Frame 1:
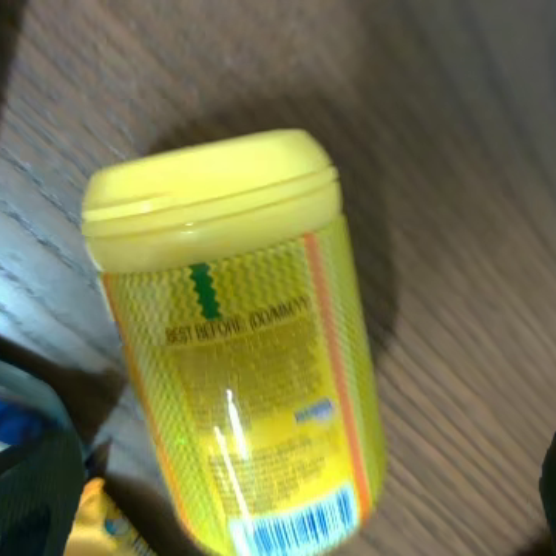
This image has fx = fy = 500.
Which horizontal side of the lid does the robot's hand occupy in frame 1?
Right
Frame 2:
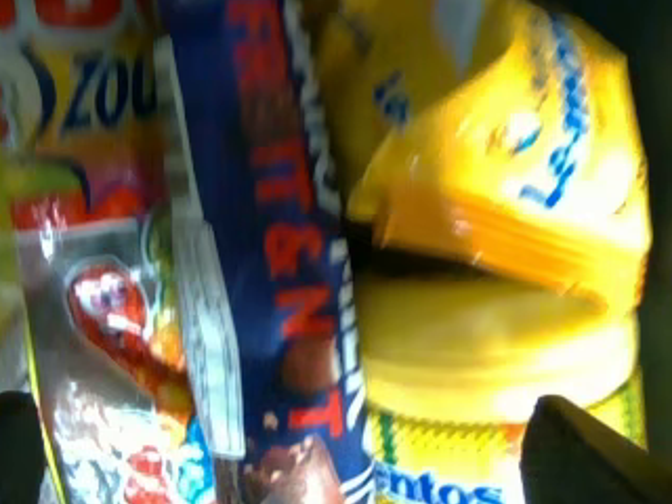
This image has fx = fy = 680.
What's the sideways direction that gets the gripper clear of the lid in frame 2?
Left
